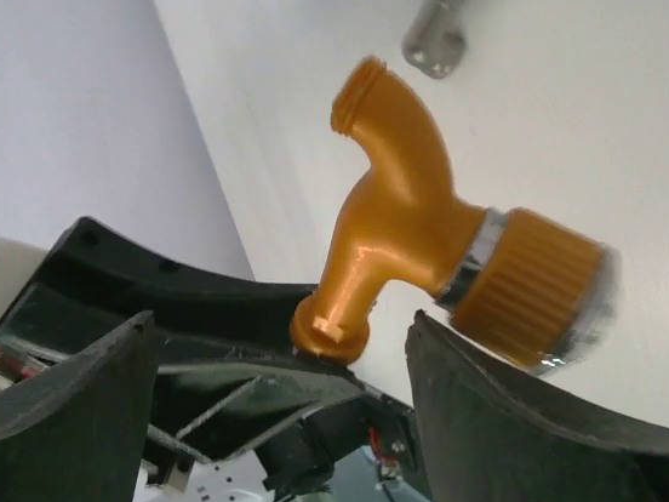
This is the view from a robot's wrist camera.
The camera depth at the point at (43,294) is 172 mm.
Of the grey metal fitting seen at (436,29) and the table seen at (644,117), the one with the larger depth is the grey metal fitting.
The depth gap between the point at (593,392) and the farther point at (183,4) is 311 mm.
As the crow flies, the table seen at (644,117) to the point at (593,392) is 165 mm.
The camera depth at the point at (268,121) is 558 mm.
From the viewpoint of this photo, the point at (354,194) is 146 mm away.
The distance of the point at (43,294) from the grey metal fitting seen at (436,29) is about 235 mm.
